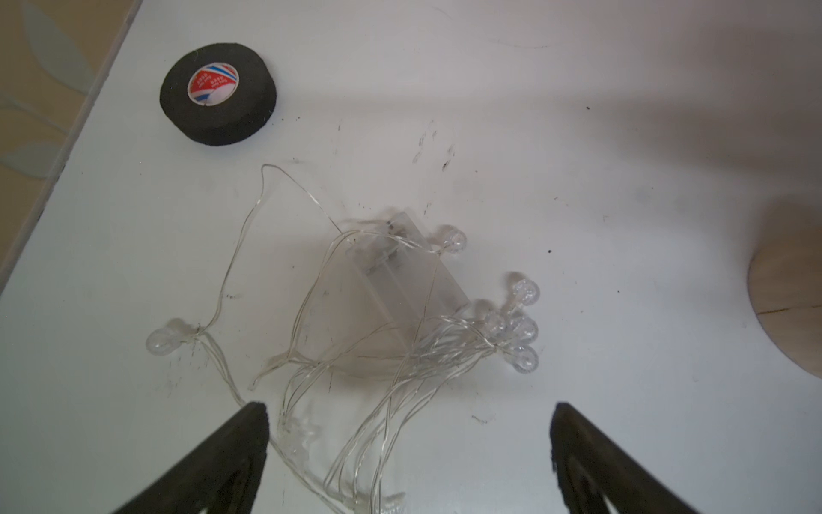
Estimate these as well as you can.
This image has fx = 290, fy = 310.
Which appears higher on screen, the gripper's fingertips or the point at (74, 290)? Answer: the point at (74, 290)
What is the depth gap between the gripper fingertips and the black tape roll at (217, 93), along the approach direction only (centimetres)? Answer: 20.3
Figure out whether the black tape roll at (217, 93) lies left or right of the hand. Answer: left
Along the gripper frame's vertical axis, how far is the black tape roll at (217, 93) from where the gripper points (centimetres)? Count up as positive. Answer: 9.4
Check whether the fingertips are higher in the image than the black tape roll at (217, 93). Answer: no
